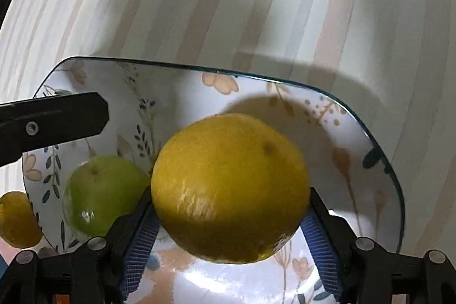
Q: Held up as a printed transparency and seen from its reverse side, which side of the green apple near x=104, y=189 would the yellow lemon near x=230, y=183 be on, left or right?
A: Left
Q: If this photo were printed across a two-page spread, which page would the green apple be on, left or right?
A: Left
